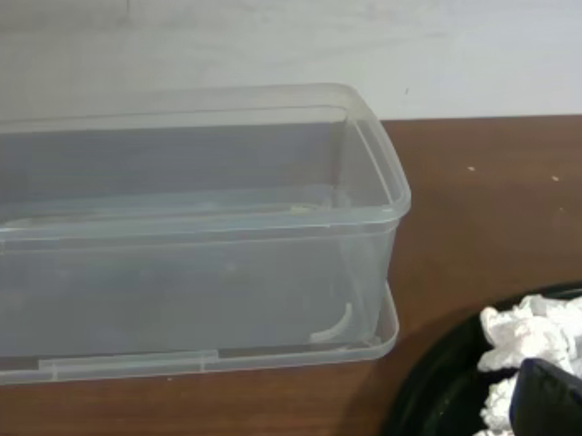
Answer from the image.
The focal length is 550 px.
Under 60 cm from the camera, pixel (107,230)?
yes

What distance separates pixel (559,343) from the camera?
~29.7 cm

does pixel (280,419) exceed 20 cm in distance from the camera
yes

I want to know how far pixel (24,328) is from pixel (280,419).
~15.1 cm

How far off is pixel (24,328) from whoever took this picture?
~30.1 cm

